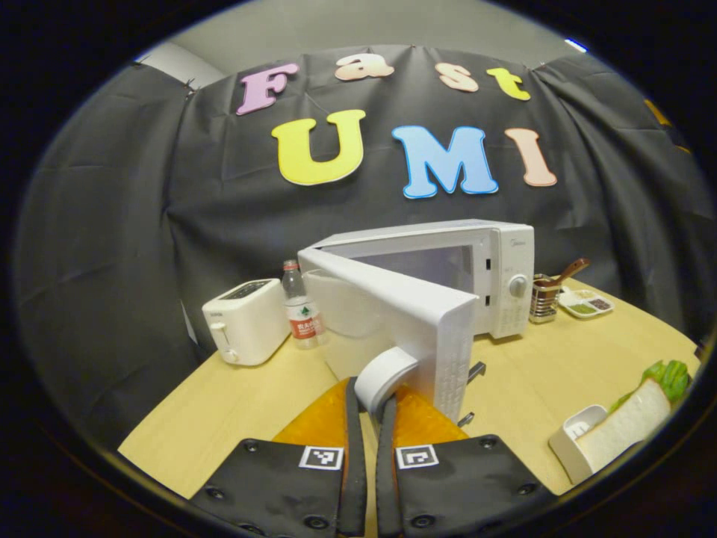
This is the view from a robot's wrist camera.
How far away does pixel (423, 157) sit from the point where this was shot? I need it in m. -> about 0.760 meters
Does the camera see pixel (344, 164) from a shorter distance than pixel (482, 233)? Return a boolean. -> false
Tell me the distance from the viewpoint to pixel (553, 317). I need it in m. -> about 0.468 meters
